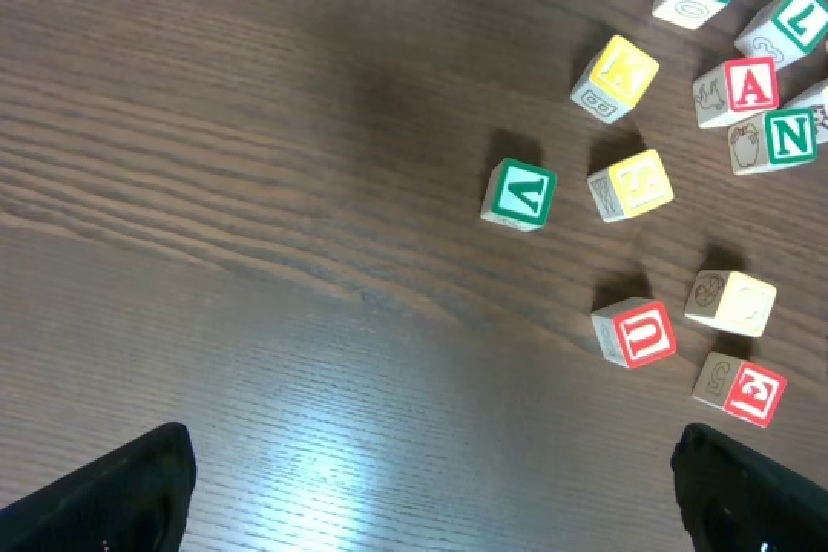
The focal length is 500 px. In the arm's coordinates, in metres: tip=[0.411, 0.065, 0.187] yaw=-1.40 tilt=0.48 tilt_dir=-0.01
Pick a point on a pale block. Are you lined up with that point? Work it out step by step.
Pale block: pixel (520, 192)
Spot straight below the gripper: (395, 341)
Gap right in the image ≈ 0.064 m
Gap up in the image ≈ 0.081 m
Image right, in the arm's axes = (cos(yaw), sin(yaw)) = (cos(-1.40), sin(-1.40)) = (0.170, -0.985)
Image up, in the arm's axes = (-sin(yaw), cos(yaw)) = (0.985, 0.170)
Move = gap right × image right + gap up × image up = 0.064 × (0.170, -0.985) + 0.081 × (0.985, 0.170) = (0.091, -0.049) m
New position = tip + move = (0.411, 0.065) + (0.091, -0.049) = (0.502, 0.016) m
Distance to move = √(0.091² + (-0.049)²) = 0.103 m
Lined up (within 0.02 m)? 0.103 ≥ 0.02, so no
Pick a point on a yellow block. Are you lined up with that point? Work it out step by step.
Yellow block: pixel (626, 69)
Spot straight below the gripper: (395, 341)
Gap right in the image ≈ 0.120 m
Gap up in the image ≈ 0.149 m
Image right, in the arm's axes = (cos(yaw), sin(yaw)) = (cos(-1.40), sin(-1.40)) = (0.170, -0.985)
Image up, in the arm's axes = (-sin(yaw), cos(yaw)) = (0.985, 0.170)
Move = gap right × image right + gap up × image up = 0.120 × (0.170, -0.985) + 0.149 × (0.985, 0.170) = (0.167, -0.093) m
New position = tip + move = (0.411, 0.065) + (0.167, -0.093) = (0.578, -0.028) m
Distance to move = √(0.167² + (-0.093)²) = 0.191 m
Lined up (within 0.02 m)? 0.191 ≥ 0.02, so no
